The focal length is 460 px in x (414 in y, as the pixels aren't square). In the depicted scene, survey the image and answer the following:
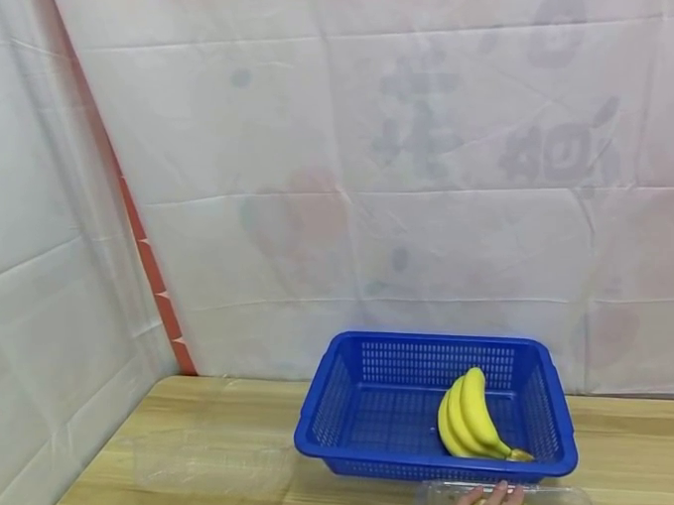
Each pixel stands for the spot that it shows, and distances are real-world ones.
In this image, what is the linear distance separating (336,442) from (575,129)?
55.6 centimetres

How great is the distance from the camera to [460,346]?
732 mm

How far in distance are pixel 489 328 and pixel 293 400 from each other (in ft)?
1.152

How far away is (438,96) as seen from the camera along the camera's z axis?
542mm

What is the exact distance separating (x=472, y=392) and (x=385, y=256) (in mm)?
253

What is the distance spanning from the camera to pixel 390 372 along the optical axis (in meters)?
0.765

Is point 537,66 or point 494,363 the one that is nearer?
point 537,66

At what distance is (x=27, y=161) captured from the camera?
1.977 feet

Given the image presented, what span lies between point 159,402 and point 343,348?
0.327m

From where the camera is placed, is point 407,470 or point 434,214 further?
point 434,214

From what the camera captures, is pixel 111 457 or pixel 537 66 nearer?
pixel 537 66

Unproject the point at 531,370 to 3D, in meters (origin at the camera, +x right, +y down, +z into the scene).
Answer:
(0.304, 0.204, 0.675)

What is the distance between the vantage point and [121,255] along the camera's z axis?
29.15 inches

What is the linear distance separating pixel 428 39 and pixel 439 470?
1.777ft

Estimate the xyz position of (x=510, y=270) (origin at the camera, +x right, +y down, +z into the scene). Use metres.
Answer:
(0.252, 0.029, 0.646)

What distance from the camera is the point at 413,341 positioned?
29.34 inches

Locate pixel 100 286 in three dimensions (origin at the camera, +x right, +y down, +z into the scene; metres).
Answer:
(-0.344, 0.059, 0.715)

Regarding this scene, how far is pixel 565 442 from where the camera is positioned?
51.1cm

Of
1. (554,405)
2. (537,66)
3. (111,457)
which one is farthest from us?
(111,457)

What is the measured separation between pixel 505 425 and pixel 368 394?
0.229m

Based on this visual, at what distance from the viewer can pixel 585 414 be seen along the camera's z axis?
687 mm

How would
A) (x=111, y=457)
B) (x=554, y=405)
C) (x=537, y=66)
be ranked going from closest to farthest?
(x=537, y=66) < (x=554, y=405) < (x=111, y=457)

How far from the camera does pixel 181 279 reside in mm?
759
